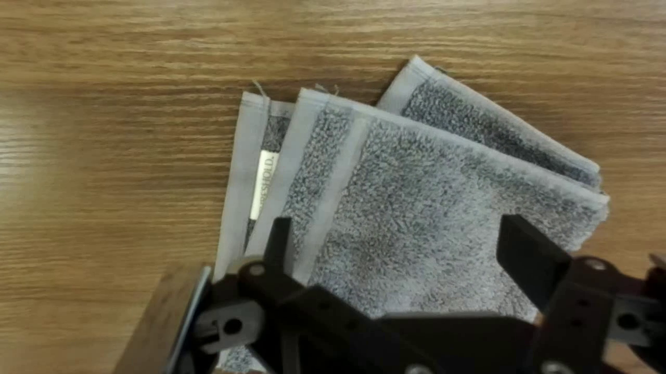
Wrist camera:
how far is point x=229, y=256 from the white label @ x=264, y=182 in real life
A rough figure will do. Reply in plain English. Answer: Just about 6 cm.
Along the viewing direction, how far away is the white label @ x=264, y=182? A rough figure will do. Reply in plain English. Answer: The camera is 24 cm from the white label @ x=264, y=182.
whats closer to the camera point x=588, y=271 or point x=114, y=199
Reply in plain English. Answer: point x=588, y=271
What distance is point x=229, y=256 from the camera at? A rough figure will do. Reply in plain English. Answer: It's 25 cm away.
